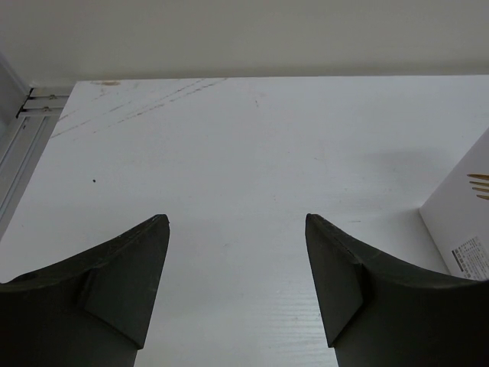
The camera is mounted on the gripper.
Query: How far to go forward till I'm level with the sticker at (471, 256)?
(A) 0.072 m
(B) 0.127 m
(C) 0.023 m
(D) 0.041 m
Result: D
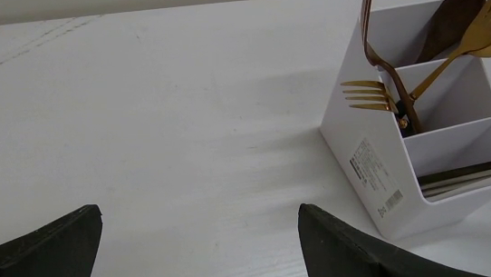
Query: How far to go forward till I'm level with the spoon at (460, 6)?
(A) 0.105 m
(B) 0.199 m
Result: B
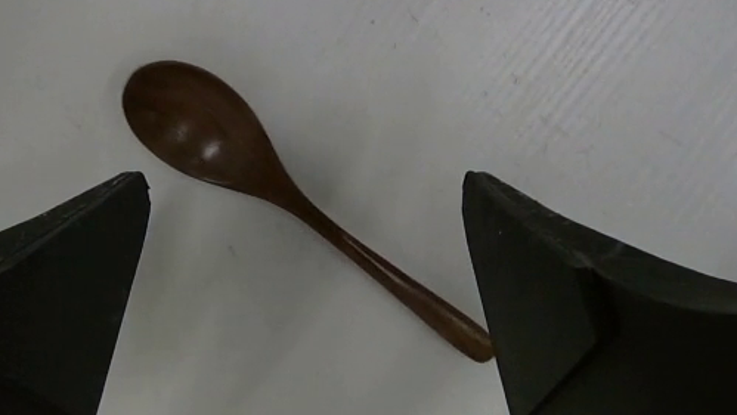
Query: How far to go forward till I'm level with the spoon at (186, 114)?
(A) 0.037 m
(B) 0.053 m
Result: A
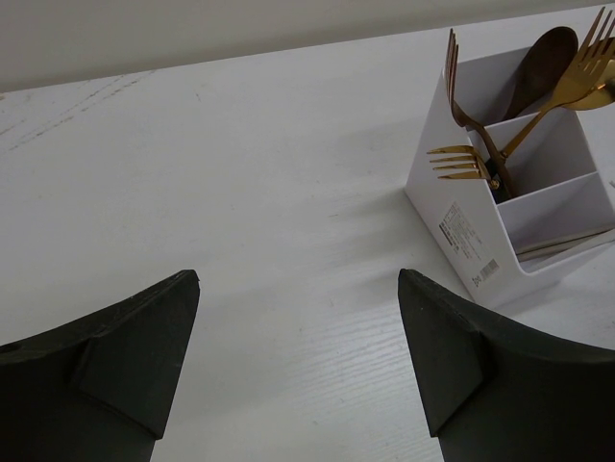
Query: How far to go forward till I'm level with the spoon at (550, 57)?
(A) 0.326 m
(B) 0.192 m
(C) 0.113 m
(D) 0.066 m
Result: B
